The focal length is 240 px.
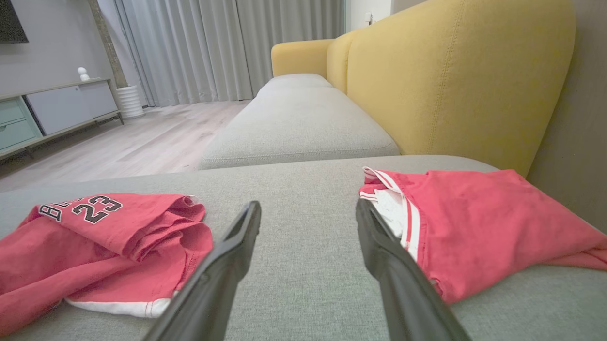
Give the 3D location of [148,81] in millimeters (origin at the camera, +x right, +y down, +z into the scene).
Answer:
(-2263, -1307, 3544)

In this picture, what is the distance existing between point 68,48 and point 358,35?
280.8 cm

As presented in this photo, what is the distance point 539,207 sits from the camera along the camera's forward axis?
0.769 ft

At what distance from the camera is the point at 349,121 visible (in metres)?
0.752

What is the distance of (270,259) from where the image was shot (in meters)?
0.224

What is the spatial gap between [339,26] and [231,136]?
3.325m

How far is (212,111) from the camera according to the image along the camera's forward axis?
3014mm

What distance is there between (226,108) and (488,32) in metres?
3.029

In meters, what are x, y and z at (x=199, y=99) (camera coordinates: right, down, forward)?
(-1.577, -1.068, 3.694)

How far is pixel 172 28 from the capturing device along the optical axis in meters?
3.286

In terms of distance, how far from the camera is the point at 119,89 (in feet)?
9.248

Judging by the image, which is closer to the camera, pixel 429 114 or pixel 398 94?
pixel 429 114

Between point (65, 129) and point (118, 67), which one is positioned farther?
point (118, 67)

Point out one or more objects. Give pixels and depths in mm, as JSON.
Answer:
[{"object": "garment", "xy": [106, 236], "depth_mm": 207}, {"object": "yellow backrest", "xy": [455, 81], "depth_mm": 508}]

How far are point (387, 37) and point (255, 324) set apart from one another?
91.1cm

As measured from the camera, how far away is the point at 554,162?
547 mm

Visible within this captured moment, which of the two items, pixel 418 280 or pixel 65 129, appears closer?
pixel 418 280

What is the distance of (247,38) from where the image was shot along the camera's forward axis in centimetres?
339.5
